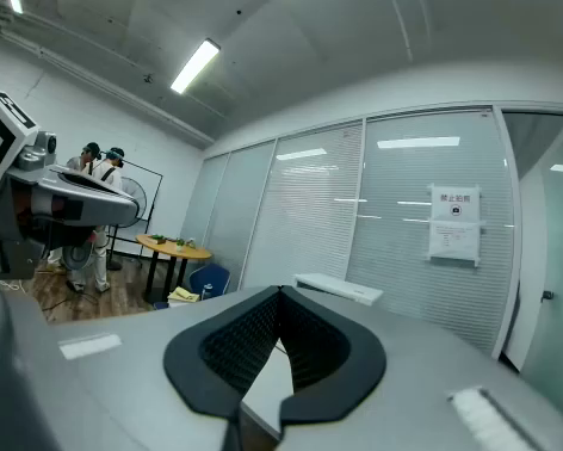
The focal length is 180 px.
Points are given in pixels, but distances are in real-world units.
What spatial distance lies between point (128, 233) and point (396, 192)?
3.85 m

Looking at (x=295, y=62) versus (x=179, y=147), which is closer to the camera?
(x=295, y=62)

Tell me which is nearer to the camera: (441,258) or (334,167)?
(441,258)

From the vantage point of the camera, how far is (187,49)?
5.691ft

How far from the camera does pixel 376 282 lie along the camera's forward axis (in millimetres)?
1121

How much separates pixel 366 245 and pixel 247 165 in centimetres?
185.8

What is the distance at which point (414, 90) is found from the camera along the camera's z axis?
1058 millimetres

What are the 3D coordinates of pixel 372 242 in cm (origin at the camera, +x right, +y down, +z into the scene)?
(63.5, 13.2, 118.5)

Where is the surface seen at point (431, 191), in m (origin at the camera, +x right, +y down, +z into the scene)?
(0.987, -0.196, 0.968)

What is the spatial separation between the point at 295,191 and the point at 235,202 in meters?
0.96

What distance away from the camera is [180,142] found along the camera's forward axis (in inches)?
123.31

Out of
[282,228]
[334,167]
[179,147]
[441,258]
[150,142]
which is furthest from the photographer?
[179,147]

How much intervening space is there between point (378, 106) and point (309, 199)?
106.8 centimetres

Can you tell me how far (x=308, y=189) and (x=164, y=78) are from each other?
309.4cm

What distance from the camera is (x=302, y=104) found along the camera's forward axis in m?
1.91

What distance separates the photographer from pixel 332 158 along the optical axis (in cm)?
152.4

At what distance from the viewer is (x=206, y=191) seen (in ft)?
9.79

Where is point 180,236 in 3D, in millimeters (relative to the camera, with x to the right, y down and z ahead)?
(-1978, 259, 3303)

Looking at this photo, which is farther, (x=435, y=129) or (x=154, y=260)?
(x=154, y=260)

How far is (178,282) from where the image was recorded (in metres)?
2.28

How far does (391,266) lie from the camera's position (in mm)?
1074

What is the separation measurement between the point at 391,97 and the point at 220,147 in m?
2.89

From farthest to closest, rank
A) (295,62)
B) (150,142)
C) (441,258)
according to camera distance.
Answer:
(150,142)
(295,62)
(441,258)
